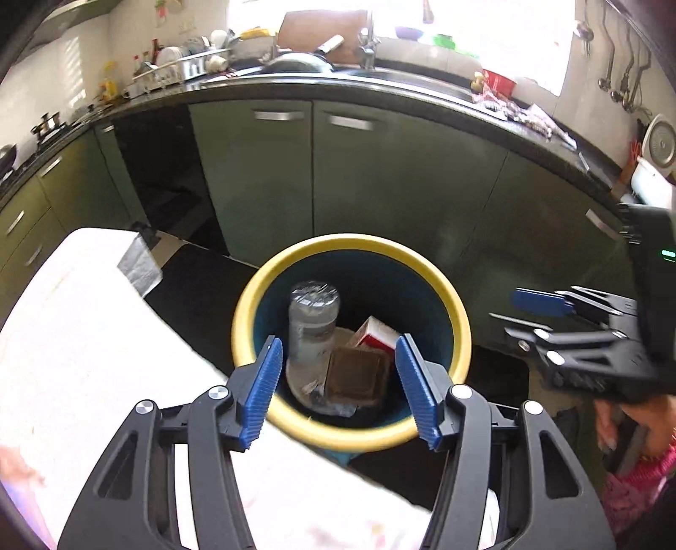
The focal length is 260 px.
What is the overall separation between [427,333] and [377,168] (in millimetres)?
376

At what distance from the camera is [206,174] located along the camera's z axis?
2.357 ft

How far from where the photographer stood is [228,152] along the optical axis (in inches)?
24.53

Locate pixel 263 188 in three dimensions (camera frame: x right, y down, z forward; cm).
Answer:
(-20.3, -25.6, 68.3)

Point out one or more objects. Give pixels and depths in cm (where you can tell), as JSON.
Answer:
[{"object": "brown plastic tray", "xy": [357, 375], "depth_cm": 27.0}, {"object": "red-and-white carton", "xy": [376, 334], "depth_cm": 30.2}, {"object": "yellow-rimmed blue bin", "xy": [351, 243], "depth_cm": 30.6}, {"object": "clear bottle", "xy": [311, 326]}, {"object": "white cloth", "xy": [85, 339]}]

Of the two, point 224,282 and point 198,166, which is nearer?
point 198,166

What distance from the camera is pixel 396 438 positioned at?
0.172m

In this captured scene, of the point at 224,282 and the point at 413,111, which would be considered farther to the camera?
the point at 224,282

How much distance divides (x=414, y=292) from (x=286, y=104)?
47.4 centimetres

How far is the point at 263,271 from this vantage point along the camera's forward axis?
268 millimetres

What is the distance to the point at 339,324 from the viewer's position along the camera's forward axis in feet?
1.237

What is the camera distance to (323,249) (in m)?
0.303

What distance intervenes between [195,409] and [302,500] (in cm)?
10.1

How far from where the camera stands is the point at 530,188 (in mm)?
390

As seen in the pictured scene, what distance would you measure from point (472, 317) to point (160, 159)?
1.232 metres

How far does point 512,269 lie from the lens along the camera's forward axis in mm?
554

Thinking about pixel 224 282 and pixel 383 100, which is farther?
pixel 224 282

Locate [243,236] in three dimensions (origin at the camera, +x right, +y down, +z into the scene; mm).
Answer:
(-330, -156, 892)
